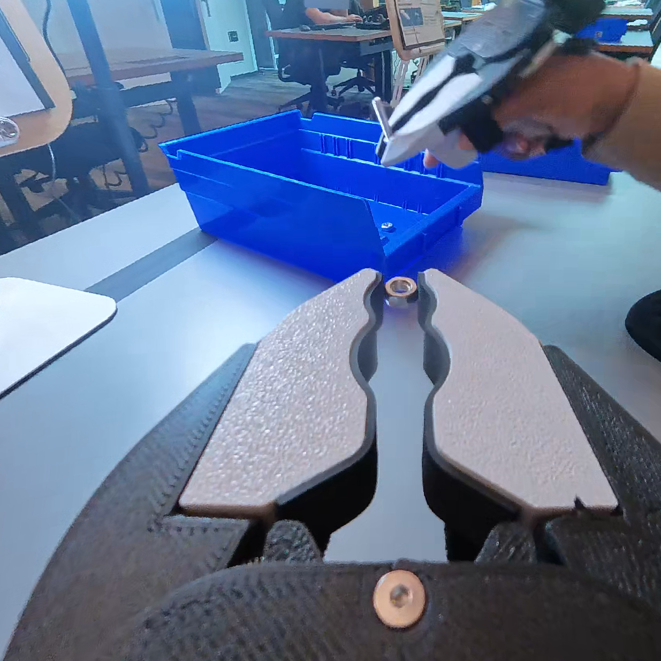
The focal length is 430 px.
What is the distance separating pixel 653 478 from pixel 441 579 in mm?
39

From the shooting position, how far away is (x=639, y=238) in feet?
1.465

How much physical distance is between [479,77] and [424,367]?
10.05 inches

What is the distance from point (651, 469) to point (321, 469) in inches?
2.09

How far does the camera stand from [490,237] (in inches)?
18.95

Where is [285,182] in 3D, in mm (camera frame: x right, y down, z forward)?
(-35, -131, 383)

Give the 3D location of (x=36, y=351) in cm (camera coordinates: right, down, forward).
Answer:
(-22.4, 1.4, 38.7)

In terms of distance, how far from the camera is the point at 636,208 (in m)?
0.511

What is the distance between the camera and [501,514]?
0.064 meters

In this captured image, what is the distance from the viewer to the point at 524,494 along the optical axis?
0.206 feet

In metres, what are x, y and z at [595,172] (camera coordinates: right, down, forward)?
(0.444, -0.264, 0.636)

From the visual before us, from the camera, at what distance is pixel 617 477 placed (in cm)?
6.3

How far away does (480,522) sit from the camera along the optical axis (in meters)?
0.069

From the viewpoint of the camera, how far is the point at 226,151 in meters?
0.544

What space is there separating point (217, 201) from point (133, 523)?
457 millimetres

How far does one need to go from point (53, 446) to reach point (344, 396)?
0.295 metres

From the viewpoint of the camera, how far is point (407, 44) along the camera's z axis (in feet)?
3.087
